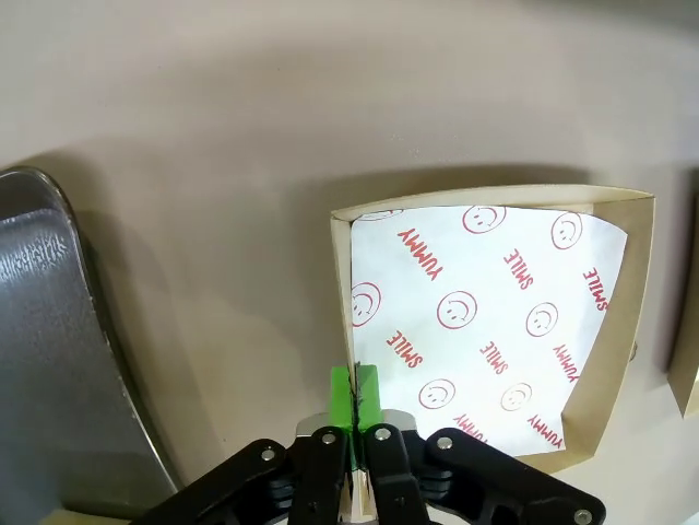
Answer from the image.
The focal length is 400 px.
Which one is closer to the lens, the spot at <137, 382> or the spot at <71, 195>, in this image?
The spot at <71, 195>
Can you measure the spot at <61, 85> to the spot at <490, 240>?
0.190 meters
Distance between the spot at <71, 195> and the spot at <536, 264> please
0.200 meters
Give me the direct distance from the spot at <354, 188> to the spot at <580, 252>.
0.102 meters
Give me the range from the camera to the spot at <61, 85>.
0.122 meters
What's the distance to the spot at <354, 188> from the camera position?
0.145 meters
